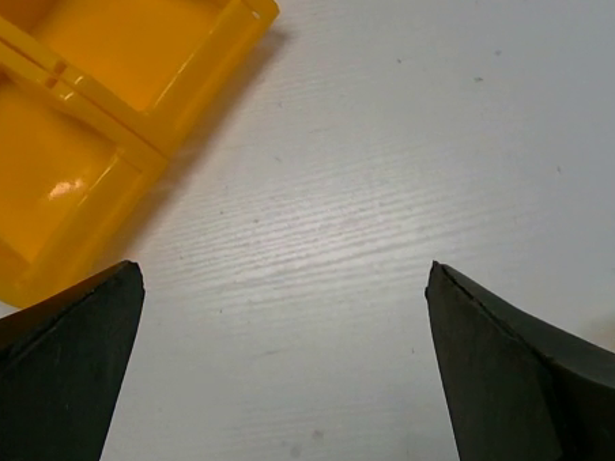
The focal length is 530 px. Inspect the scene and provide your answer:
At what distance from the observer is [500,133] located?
1.052ft

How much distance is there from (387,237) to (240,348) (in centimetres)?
11.0

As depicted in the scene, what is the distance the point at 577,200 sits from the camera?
1.000 ft

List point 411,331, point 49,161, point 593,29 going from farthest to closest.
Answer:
1. point 49,161
2. point 593,29
3. point 411,331

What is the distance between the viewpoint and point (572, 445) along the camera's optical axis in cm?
7.0

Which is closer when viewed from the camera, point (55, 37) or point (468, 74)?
point (468, 74)

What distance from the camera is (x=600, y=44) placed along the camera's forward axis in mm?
323

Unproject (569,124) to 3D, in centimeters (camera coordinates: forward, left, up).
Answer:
(31.5, -15.6, 6.3)

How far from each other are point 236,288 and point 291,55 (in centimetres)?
16.0

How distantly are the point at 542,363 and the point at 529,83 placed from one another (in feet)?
0.937

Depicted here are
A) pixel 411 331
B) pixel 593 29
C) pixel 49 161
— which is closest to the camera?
pixel 411 331

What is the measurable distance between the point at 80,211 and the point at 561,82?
0.297 metres

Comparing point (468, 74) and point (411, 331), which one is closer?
point (411, 331)

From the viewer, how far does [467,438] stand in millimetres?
116

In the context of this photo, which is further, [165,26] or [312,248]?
[165,26]

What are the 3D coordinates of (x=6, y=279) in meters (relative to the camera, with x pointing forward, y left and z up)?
(0.299, 0.170, -0.028)

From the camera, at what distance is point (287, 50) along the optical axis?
35.7 cm

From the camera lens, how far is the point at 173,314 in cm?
33.0

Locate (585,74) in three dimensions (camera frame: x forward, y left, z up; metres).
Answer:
(0.320, -0.170, 0.095)

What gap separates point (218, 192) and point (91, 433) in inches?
9.31

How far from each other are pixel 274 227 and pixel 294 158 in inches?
1.83

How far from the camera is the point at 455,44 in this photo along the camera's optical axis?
13.32 inches

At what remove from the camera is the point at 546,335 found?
9.4 cm
